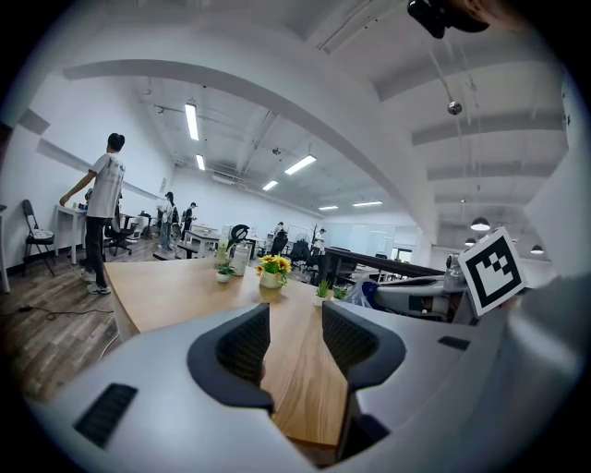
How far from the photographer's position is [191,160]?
4406 millimetres

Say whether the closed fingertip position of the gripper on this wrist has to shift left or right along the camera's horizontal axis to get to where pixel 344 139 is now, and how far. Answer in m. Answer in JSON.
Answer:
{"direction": "right", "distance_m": 0.512}

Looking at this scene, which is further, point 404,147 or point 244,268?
point 404,147

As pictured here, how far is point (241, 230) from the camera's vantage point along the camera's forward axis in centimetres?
132.8

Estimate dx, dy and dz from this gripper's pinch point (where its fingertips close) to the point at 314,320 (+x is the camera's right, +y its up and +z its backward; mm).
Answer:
(57, -254, -354)

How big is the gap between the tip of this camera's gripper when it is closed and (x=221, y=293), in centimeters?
51.4

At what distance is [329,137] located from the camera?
4.327 feet

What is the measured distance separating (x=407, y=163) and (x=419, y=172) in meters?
0.879

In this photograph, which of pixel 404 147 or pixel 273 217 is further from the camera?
pixel 273 217

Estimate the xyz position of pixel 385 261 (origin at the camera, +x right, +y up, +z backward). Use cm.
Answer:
(63.6, -18.5, -89.6)

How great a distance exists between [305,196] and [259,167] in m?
2.458

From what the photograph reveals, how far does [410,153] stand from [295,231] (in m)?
5.142

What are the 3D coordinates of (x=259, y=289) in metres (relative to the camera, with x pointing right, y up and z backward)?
(-0.179, -0.255, -0.629)

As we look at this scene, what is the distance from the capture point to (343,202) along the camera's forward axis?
6.668m

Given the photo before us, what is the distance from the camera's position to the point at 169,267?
53.3cm

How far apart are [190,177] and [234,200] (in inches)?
80.28

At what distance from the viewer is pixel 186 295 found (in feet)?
1.275

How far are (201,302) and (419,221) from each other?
14.940ft

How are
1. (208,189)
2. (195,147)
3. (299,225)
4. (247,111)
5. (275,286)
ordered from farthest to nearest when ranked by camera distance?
(299,225), (208,189), (195,147), (247,111), (275,286)

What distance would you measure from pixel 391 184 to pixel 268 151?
3.615m

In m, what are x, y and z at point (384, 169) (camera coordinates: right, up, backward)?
(1.260, 0.958, -1.702)

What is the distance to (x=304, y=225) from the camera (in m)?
6.492

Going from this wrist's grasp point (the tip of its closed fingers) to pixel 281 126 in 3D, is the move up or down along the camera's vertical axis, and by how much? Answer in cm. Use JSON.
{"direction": "up", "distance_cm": 267.6}

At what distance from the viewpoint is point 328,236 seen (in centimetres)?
664.2

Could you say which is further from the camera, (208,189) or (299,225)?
(299,225)

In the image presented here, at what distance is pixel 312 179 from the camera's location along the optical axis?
5.322m

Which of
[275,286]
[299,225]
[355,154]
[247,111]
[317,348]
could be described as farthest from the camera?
[299,225]
